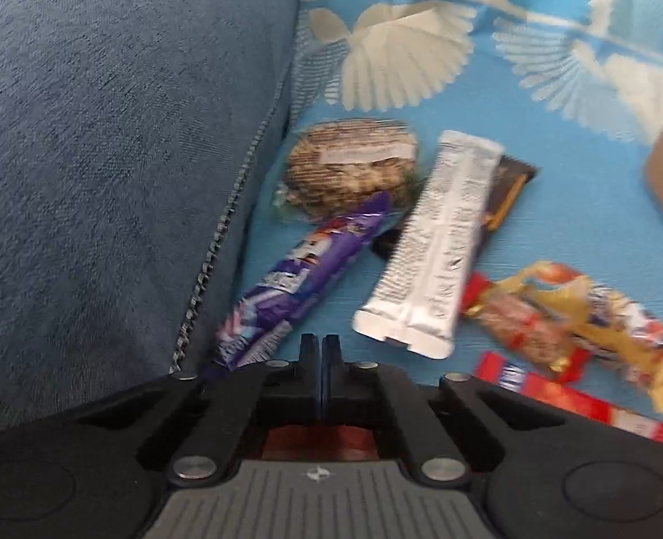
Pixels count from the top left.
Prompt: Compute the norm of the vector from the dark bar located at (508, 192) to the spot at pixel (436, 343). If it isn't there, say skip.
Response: Approximately 0.120 meters

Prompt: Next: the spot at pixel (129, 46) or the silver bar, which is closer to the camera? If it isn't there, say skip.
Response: The spot at pixel (129, 46)

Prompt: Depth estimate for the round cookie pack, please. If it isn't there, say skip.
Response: Approximately 0.231 meters

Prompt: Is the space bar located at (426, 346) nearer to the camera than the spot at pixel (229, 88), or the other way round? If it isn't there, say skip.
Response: skip

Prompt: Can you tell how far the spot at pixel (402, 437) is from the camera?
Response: Approximately 0.069 meters

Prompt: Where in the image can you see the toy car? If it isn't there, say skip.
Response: skip

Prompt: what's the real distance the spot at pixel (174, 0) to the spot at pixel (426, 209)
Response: Approximately 0.152 meters

